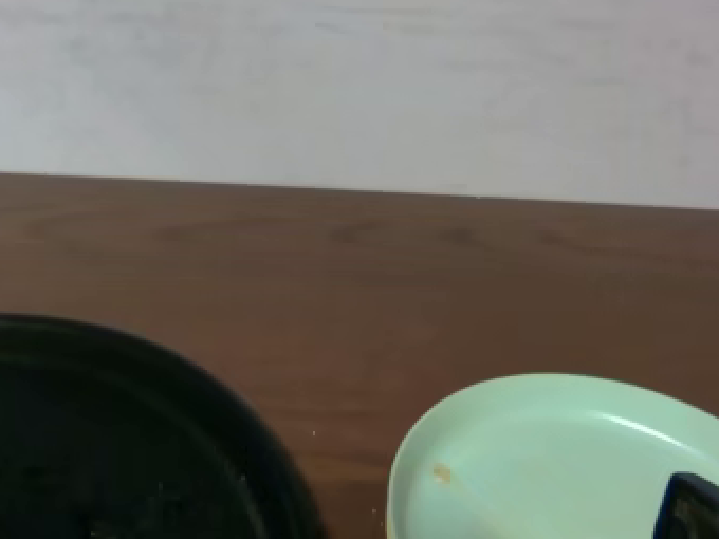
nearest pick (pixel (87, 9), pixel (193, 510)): pixel (193, 510)
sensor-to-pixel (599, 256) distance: 54 centimetres
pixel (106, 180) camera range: 60 centimetres
